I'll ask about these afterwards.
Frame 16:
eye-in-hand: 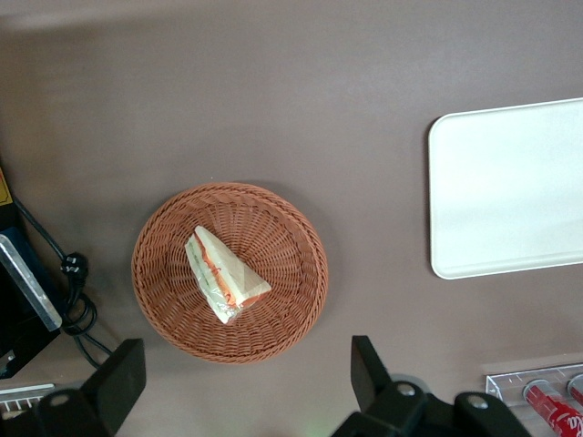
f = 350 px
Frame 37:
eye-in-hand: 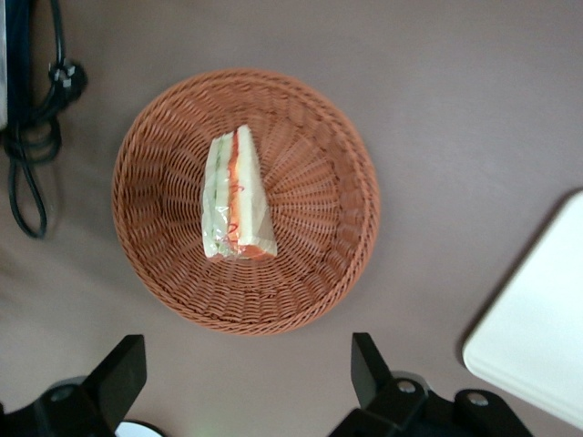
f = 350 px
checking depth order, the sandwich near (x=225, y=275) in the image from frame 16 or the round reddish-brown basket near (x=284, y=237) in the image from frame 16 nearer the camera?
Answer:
It's the sandwich.
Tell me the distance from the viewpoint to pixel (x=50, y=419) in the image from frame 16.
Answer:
Close to 88 mm.
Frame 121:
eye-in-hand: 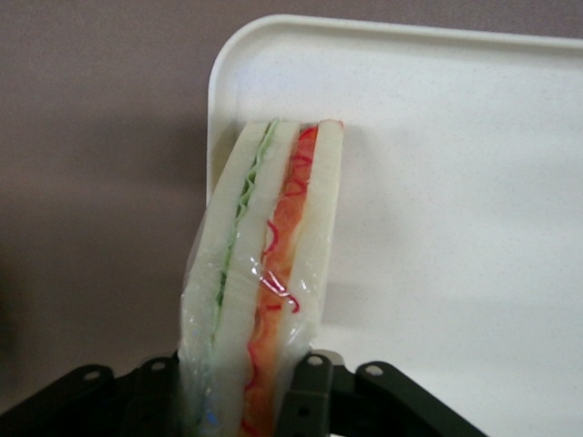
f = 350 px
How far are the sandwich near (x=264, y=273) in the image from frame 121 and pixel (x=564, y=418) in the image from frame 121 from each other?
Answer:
216 mm or so.
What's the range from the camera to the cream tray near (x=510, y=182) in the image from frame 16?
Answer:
The depth is 552 mm.
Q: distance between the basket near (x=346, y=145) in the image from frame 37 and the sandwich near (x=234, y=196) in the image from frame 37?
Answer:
Best guess: 122 mm.
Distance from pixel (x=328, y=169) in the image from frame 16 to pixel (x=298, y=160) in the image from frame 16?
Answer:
My estimate is 48 mm.
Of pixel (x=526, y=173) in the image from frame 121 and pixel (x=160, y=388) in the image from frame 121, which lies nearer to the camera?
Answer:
Going with pixel (x=160, y=388) in the image from frame 121.
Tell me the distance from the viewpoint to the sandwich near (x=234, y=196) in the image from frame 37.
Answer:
About 332 mm.
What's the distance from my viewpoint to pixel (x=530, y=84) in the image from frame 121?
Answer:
Somewhere near 159 mm.
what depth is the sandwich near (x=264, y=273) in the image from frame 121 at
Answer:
About 119 mm.
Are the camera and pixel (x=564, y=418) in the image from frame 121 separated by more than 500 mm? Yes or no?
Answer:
No.
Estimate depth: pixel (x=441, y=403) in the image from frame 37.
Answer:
It's roughly 106 mm from the lens.
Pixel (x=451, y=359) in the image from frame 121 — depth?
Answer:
Looks like 205 mm.
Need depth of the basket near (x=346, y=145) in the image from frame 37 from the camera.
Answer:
353 mm or so.
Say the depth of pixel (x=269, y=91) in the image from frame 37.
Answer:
Roughly 359 mm from the viewpoint.
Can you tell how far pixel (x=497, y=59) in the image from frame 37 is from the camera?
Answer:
About 373 mm.
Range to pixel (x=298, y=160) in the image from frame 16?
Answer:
It's about 539 mm away.
